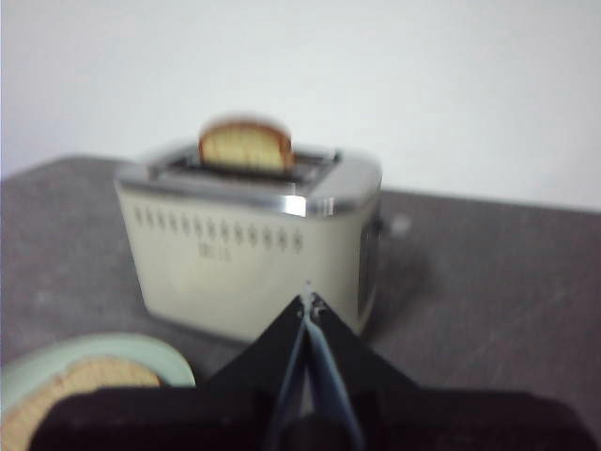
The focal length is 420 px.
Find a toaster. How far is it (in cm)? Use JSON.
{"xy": [228, 243], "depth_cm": 36.5}
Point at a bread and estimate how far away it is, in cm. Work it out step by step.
Pixel: (242, 145)
Edges: (199, 140), (290, 148)
Size in pixels = √((290 − 199)² + (148 − 140)²) = 91 px
True size ≈ 8.7 cm
Distance from the camera = focal length × true size ÷ size in pixels = 420 × 8.7 ÷ 91 = 40.2 cm
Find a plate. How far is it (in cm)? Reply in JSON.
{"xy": [30, 371], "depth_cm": 39.7}
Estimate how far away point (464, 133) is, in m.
0.707
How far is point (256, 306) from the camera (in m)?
0.391
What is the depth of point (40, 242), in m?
0.648
